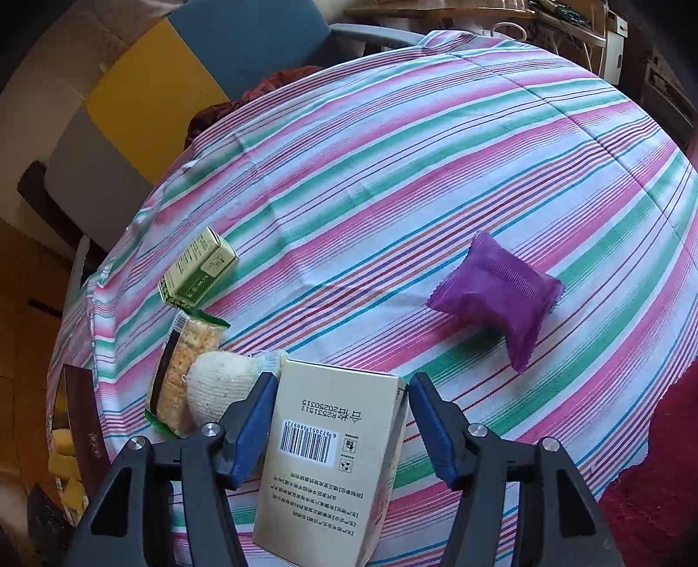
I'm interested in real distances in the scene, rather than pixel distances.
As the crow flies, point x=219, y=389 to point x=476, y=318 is 14.1 centimeters.
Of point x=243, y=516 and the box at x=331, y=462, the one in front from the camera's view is the box at x=331, y=462.
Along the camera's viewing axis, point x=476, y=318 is 12.3 centimeters out.
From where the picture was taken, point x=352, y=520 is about 7.5 centimeters away.
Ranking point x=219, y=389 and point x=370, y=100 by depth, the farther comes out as point x=370, y=100.
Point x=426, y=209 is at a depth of 17.3 centimeters.
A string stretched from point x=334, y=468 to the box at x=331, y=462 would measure 0.3 centimeters.
